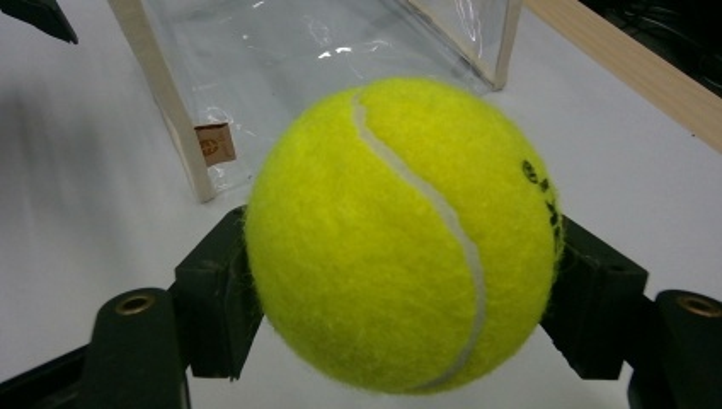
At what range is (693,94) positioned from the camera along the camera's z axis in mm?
343

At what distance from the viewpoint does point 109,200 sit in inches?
9.25

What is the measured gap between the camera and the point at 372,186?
55 millimetres

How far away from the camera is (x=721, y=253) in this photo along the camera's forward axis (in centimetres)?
23.3

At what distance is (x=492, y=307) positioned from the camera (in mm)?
59

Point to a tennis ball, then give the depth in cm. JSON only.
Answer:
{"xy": [401, 234], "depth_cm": 5.5}

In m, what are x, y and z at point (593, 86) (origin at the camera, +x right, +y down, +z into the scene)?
(0.197, -0.100, 0.311)

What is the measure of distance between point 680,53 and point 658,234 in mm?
1582

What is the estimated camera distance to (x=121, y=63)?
30.0 centimetres

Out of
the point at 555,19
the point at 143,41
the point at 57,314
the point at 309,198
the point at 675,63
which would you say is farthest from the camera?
the point at 675,63

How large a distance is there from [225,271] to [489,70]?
11.68 inches

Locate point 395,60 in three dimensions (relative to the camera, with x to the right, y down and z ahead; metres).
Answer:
(0.030, -0.123, 0.318)

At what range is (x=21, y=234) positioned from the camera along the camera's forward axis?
0.22 meters

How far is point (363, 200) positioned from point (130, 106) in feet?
0.95

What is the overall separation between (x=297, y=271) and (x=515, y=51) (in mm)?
343

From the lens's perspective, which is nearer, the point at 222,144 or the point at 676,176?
the point at 222,144

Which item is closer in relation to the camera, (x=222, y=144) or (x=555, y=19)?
(x=222, y=144)

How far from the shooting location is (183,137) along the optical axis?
188 mm
